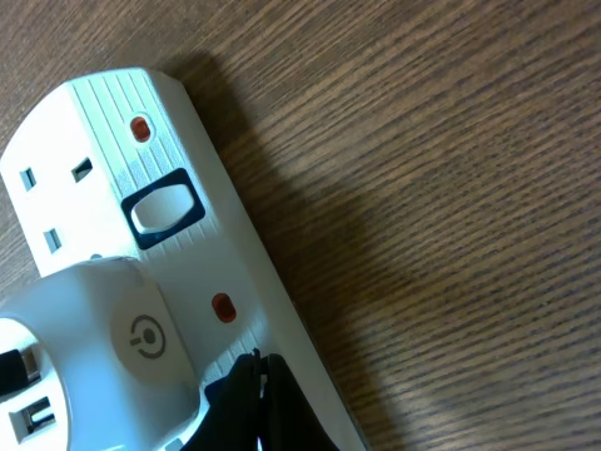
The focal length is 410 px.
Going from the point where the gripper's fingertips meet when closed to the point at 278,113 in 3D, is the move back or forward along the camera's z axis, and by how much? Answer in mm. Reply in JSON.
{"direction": "forward", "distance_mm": 22}

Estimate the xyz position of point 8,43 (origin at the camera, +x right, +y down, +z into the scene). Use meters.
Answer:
(-0.123, -0.077, 0.159)

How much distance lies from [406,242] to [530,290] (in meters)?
0.03

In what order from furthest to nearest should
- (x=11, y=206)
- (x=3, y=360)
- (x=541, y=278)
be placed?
(x=11, y=206) → (x=541, y=278) → (x=3, y=360)

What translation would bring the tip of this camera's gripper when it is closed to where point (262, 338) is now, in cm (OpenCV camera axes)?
(0.0, -0.6, 0.8)

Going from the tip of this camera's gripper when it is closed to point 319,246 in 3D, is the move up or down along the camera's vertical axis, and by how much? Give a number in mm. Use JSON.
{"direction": "up", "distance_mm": 29}

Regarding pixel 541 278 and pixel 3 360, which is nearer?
pixel 3 360

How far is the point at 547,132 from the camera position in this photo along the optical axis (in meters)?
0.09

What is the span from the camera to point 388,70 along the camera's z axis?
105 mm

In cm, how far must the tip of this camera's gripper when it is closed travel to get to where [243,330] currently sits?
1.2

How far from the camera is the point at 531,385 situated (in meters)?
0.10

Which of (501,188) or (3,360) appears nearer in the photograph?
(3,360)

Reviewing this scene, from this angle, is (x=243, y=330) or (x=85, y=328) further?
(x=243, y=330)

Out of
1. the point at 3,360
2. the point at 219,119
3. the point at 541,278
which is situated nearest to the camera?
the point at 3,360

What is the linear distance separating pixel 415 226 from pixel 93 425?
0.275 ft

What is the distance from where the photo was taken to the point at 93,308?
0.08 m

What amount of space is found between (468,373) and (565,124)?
6.1cm

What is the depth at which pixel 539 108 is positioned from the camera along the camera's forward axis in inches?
3.71

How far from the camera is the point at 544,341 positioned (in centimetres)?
9.6

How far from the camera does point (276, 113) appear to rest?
0.12 meters

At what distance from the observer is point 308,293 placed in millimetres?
117

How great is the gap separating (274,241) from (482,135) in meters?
0.06

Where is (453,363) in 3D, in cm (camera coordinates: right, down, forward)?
(3.7, 3.4, 10.4)

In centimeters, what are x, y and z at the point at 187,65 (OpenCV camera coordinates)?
(-3.6, -5.1, 12.7)

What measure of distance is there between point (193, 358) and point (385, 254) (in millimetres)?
56

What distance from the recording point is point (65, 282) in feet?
0.26
